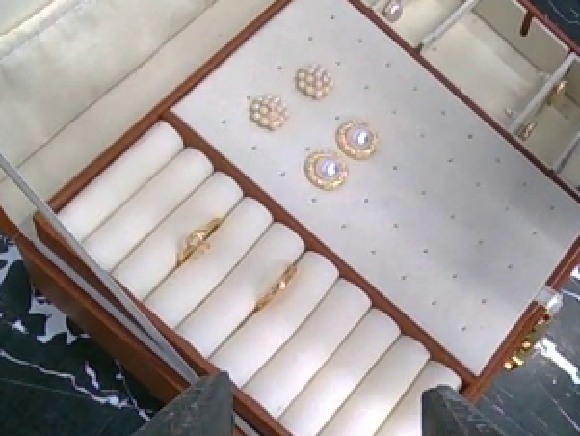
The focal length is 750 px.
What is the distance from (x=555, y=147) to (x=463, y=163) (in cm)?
6.9

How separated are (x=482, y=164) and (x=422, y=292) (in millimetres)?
61

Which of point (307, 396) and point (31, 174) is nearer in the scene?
point (307, 396)

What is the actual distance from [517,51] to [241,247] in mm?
177

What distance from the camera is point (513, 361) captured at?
313 millimetres

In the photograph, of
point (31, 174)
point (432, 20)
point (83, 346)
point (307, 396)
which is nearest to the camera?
point (307, 396)

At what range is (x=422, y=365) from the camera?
0.884 feet

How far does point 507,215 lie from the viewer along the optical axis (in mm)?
294

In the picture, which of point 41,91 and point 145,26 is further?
point 145,26

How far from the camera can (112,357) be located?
32.6 centimetres

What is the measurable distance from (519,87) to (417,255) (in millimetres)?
120

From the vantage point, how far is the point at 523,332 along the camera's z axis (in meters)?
0.279

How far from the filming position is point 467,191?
0.963 ft

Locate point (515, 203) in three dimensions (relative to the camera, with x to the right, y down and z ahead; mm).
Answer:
(90, -6, 297)

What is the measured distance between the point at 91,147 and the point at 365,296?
0.388ft

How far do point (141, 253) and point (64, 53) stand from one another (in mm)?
75

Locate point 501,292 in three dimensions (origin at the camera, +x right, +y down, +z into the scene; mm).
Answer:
(81, 28, 282)

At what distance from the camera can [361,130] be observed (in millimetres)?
295

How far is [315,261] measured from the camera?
0.276m

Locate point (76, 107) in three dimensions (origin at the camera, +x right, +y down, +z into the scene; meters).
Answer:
(-0.080, -0.041, 0.295)

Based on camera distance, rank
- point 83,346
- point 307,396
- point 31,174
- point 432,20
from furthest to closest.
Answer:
point 432,20
point 83,346
point 31,174
point 307,396

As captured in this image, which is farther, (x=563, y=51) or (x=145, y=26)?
(x=563, y=51)

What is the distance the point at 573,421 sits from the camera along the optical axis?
1.171 feet
